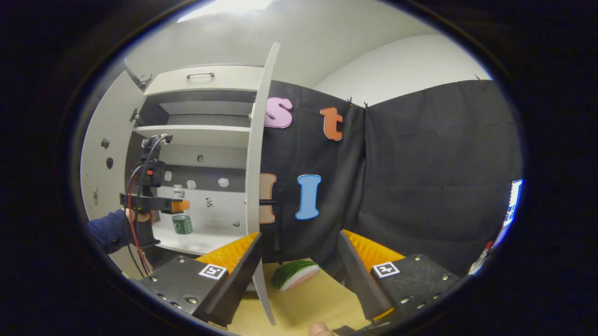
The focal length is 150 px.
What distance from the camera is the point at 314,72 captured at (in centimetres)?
167.7

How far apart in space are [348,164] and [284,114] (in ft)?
1.798

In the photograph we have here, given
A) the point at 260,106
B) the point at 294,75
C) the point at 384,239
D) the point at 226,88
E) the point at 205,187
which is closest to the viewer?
the point at 260,106

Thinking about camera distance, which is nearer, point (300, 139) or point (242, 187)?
point (242, 187)

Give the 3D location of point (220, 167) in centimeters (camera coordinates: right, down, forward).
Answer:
(-38.2, -2.4, 65.3)

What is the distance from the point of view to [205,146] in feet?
2.035

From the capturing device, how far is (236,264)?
0.082 m

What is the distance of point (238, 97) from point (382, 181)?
95.1 cm

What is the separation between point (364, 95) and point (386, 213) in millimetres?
1186

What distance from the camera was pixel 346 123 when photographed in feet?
3.273

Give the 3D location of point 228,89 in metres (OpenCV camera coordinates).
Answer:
(-0.235, -0.308, 0.385)

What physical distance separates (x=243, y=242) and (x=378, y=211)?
952mm

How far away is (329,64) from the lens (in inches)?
58.20

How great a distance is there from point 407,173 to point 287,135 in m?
0.757

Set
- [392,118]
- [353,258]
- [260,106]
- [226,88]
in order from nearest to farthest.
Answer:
[353,258], [260,106], [226,88], [392,118]

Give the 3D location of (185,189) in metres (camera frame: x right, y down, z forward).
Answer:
(-0.558, 0.100, 0.572)

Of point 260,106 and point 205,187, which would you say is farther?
point 205,187

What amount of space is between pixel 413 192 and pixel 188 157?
1.207m

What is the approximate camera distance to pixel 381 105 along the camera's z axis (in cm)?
92.7

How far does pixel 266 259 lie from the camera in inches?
31.19

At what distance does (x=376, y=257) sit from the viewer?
84mm

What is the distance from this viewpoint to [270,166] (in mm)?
800

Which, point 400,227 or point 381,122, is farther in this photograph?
point 381,122
